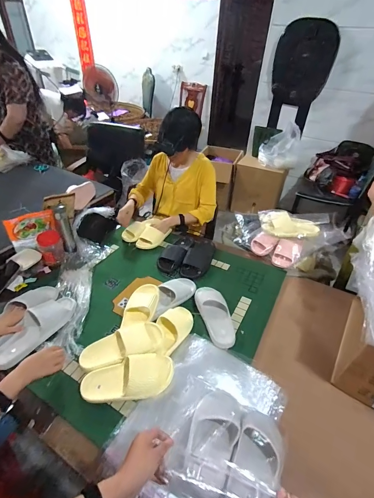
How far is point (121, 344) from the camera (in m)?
0.74
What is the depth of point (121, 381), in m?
0.69
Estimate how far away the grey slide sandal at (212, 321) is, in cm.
90.2
